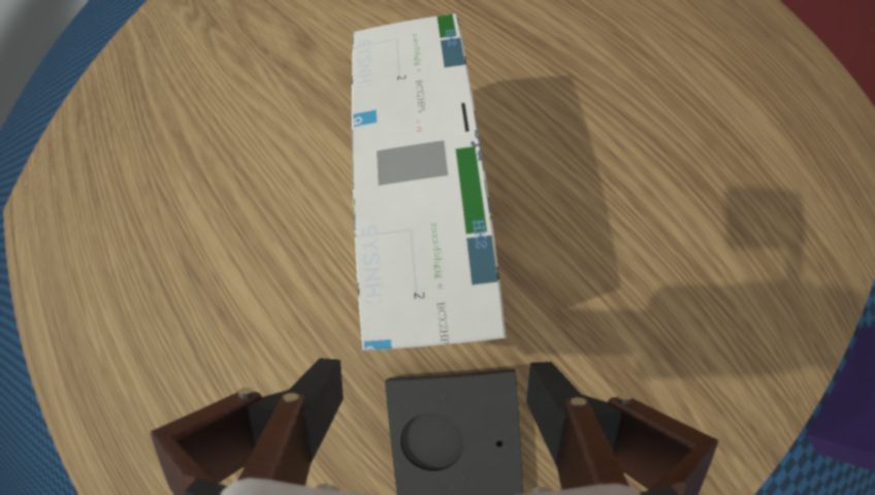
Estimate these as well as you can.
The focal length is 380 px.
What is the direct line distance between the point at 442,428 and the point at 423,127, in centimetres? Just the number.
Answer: 16
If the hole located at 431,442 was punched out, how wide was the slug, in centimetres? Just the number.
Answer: 4
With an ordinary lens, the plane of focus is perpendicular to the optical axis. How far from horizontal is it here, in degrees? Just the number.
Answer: 13
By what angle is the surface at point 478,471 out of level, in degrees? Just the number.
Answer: 0
